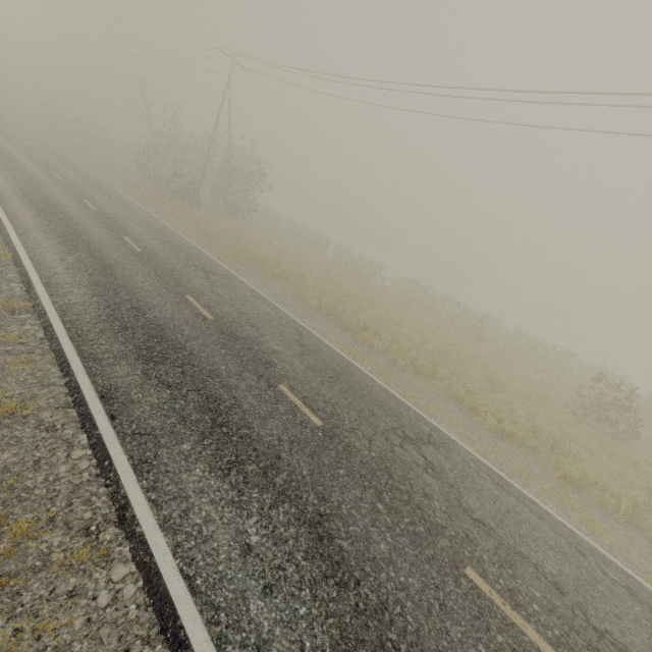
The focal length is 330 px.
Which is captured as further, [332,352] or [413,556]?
[332,352]

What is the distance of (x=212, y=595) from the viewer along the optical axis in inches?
150

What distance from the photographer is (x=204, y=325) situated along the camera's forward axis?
9.37 meters

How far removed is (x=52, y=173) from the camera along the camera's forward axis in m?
19.9

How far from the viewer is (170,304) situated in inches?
388

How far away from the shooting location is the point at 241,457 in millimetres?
5645

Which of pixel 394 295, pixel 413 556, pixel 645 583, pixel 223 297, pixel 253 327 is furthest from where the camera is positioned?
pixel 394 295

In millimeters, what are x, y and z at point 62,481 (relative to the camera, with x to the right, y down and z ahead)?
(-3651, 2154, 4520)

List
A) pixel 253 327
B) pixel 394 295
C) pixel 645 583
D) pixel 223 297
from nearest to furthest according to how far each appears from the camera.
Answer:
1. pixel 645 583
2. pixel 253 327
3. pixel 223 297
4. pixel 394 295

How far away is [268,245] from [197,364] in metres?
18.0

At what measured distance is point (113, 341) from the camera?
24.1 feet

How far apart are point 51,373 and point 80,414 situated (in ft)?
4.39

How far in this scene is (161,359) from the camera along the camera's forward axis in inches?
289

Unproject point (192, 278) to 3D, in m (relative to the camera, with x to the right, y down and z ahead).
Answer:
(-5.08, -1.80, 12.36)

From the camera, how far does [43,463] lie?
4652 millimetres

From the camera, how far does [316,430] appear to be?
273 inches

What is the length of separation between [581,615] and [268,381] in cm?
691

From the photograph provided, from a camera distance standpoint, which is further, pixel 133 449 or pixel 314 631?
pixel 133 449

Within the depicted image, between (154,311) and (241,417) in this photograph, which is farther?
(154,311)

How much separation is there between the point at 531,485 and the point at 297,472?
6.54 metres

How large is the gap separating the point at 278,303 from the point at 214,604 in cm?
1116

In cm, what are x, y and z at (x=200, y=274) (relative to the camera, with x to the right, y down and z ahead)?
(-506, -207, 1310)

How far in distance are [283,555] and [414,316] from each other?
1688 cm
